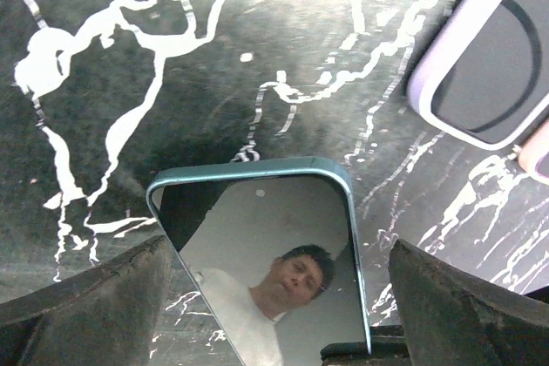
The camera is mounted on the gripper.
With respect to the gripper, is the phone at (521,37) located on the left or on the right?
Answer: Going by the photo, right.
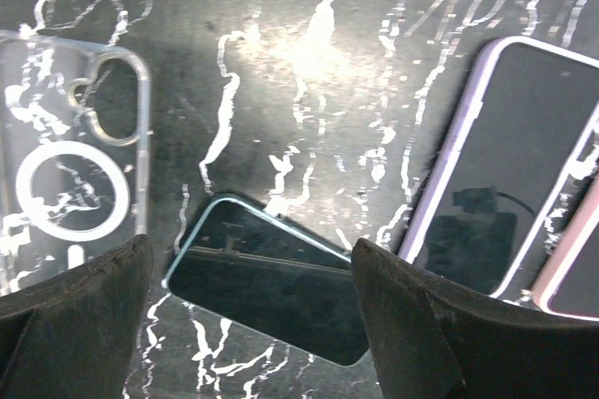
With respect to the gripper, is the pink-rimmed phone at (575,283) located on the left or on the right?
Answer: Going by the photo, right.
